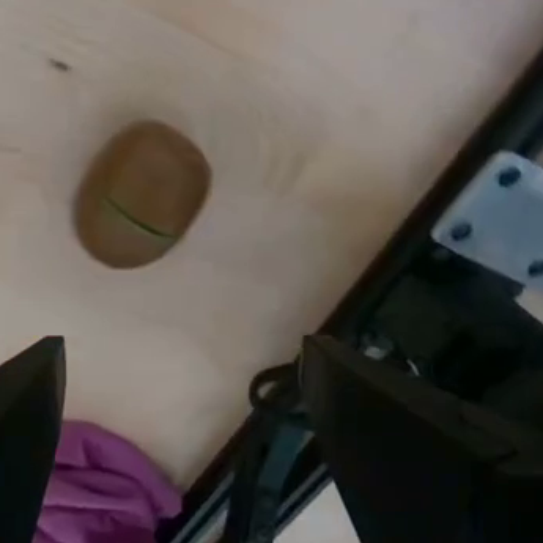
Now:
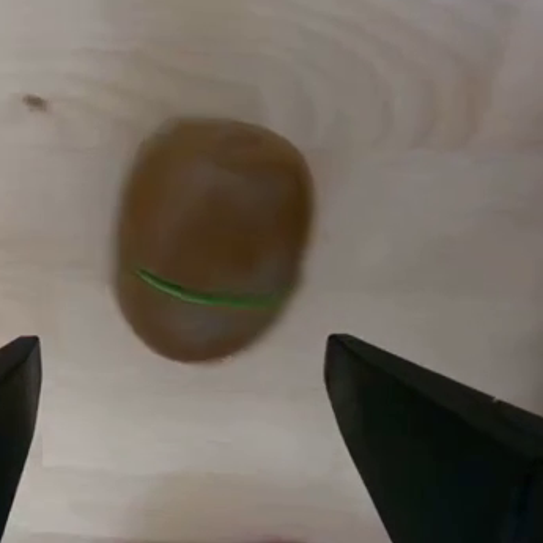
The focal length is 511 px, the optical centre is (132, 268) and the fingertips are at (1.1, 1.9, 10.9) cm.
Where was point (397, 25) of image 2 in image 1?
[273, 116]
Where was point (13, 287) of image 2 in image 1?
out of view
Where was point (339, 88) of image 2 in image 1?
[235, 138]
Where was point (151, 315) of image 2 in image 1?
[97, 229]
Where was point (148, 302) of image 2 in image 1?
[99, 221]
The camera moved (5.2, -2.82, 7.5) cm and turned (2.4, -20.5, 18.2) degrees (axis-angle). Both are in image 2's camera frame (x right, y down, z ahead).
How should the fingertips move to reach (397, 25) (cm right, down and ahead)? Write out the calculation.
Same point in image 1: (273, 116)
Lens distortion: small
With the camera's turn undone = (273, 116) rotated by (-2.4, 20.5, -18.2) degrees = (429, 43)
Disparity in x = 429 - 397 = 32 px
Pixels from centre = 429 - 132 = 297 px
Depth = (focal length * move right - pixels from centre * move ahead) / disparity = (511 * 5.2 - 297 * 7.5) / 32 = (2657.2 - 2227.5) / 32 = 429.7 / 32 = 13.4 cm
Right of the camera = (x - centre x) * depth / focal length = (397 - 132) * 13.4 / 511 = 6.9 cm
Down from the camera = (y - centre y) * depth / focal length = (25 - 268) * 13.4 / 511 = -6.4 cm
Offset = (right, down, depth) - fingertips = (6.9, -6.4, 13.4) - (1.1, 1.9, 10.9) = (5.8, -8.3, 2.5) cm
Would closing now pinch that exact spot? no
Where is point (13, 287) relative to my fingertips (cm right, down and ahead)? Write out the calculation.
Same point in image 1: out of view, so can't triangulate
Depth ≈ 18.0 cm
Right of the camera = (x - centre x) * depth / focal length = (13 - 132) * 18.0 / 511 = -4.2 cm
Down from the camera = (y - centre y) * depth / focal length = (287 - 268) * 18.0 / 511 = 0.7 cm
Offset = (right, down, depth) - fingertips = (-4.2, 0.7, 18.0) - (1.1, 1.9, 10.9) = (-5.3, -1.2, 7.1) cm
Would closing now pinch that exact spot? no
